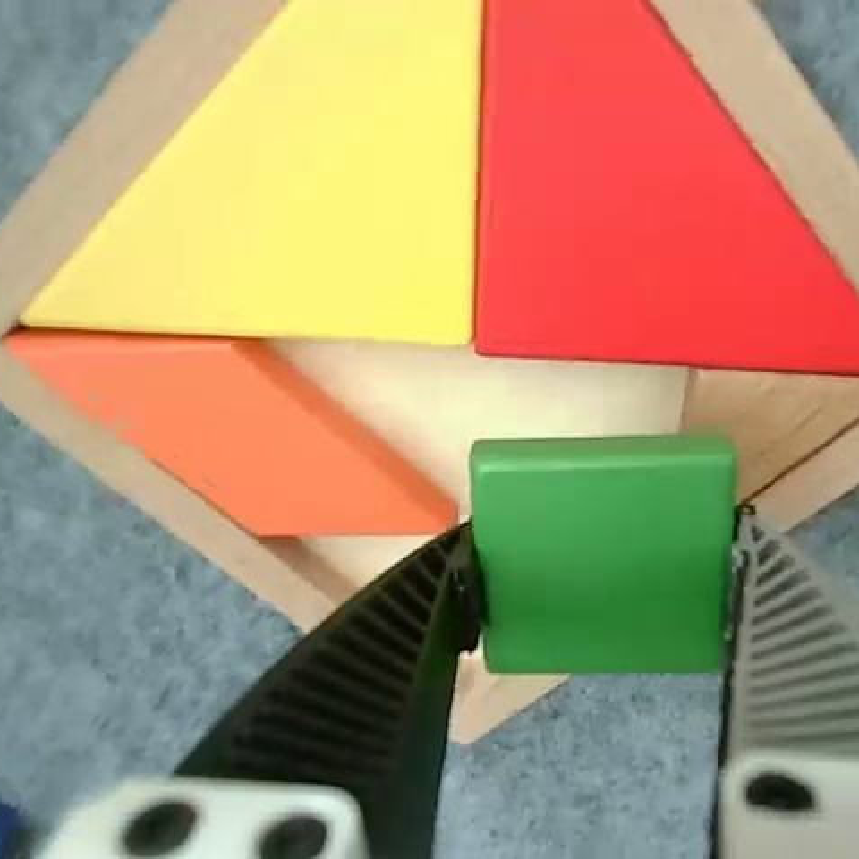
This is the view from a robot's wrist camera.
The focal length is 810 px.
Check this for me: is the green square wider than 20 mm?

Yes

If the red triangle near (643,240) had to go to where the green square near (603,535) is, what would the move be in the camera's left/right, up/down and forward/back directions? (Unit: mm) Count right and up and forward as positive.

-6, -43, +0

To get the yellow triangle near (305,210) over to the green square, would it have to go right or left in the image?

right

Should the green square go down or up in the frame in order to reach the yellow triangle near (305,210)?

up

